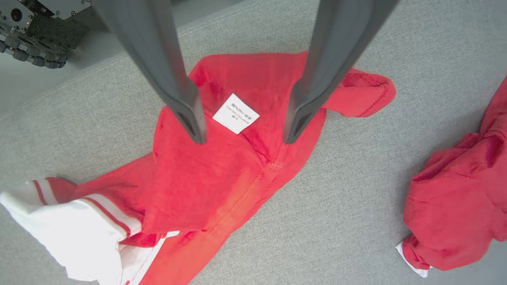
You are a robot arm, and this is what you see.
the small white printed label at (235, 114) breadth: 0.026 m
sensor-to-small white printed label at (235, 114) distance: 0.150 m
